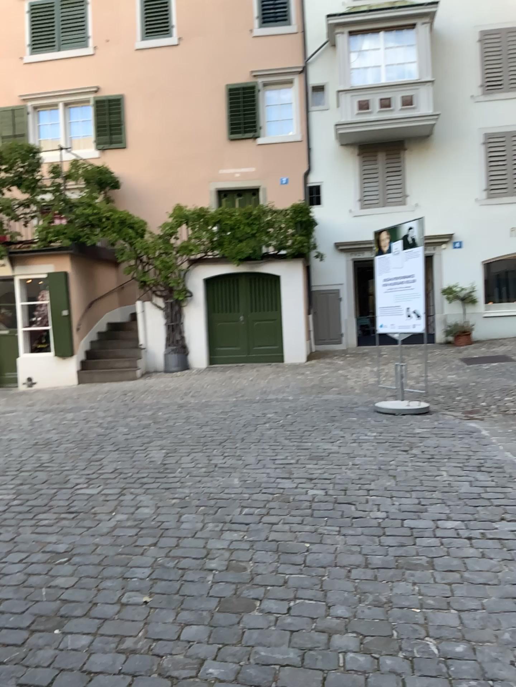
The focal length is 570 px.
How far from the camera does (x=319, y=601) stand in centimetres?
256

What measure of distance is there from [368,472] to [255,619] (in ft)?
6.99

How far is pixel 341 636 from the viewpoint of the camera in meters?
2.29

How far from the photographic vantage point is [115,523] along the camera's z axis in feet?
11.7

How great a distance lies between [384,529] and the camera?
3.34m

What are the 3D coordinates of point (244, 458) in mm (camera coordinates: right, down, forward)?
(-106, 1059, 4922)

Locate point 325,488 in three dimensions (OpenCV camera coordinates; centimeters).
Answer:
(49, 109, 407)

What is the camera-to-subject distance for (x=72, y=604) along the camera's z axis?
8.61ft

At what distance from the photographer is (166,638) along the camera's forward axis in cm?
233

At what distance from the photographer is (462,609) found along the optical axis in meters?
2.46

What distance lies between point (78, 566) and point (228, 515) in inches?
39.0

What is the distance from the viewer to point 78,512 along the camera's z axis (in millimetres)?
3799

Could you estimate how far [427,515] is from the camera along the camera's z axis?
3500mm

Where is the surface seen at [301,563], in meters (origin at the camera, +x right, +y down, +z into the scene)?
(0.23, 1.17, 2.93)
